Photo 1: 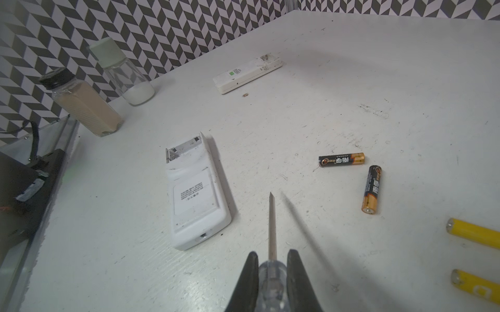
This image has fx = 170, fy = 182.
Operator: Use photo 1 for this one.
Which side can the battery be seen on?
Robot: right
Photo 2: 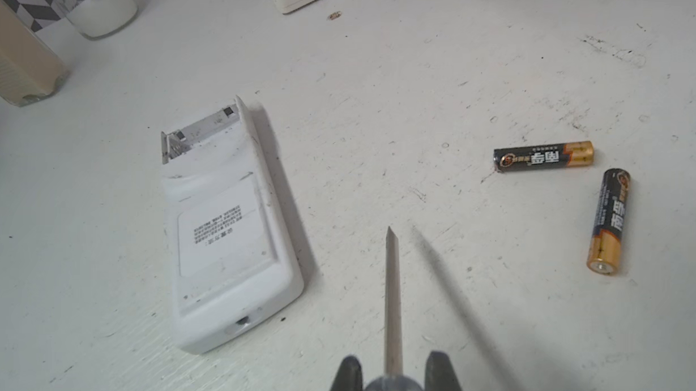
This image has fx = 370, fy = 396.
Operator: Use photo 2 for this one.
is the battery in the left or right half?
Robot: right
